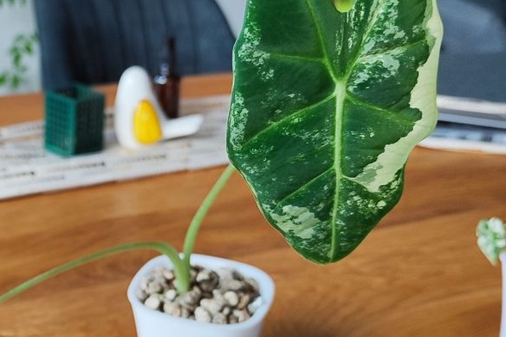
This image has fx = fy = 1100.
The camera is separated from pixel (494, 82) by 107.5 cm.
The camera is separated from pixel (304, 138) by 52.9 cm.
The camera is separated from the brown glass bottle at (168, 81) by 98.9 cm.
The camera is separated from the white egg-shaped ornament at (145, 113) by 94.3 cm.
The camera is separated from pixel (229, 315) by 61.4 cm.
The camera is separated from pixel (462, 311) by 73.1 cm.
